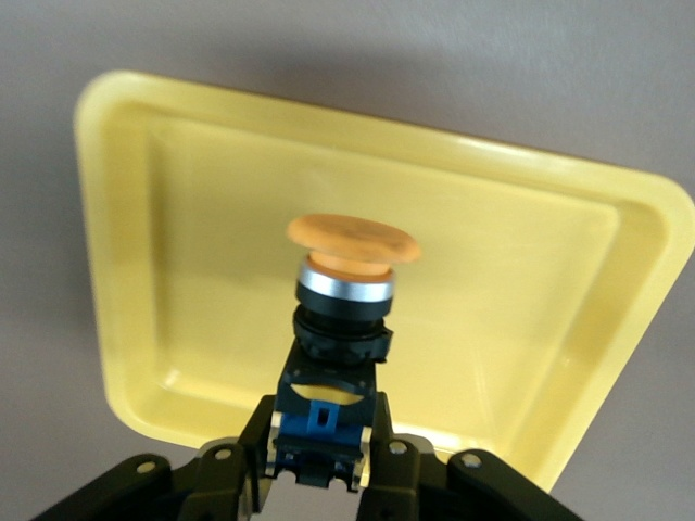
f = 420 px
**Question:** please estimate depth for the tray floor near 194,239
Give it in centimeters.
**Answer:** Estimated at 27.8 cm.

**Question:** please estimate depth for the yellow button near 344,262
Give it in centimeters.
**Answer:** Estimated at 14.1 cm.

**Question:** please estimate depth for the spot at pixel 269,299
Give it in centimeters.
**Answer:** Estimated at 29.0 cm.

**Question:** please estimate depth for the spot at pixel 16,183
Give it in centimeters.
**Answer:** Estimated at 27.5 cm.

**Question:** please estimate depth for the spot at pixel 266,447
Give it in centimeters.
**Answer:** Estimated at 13.4 cm.

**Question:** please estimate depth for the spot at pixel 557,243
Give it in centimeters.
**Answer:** Estimated at 25.0 cm.

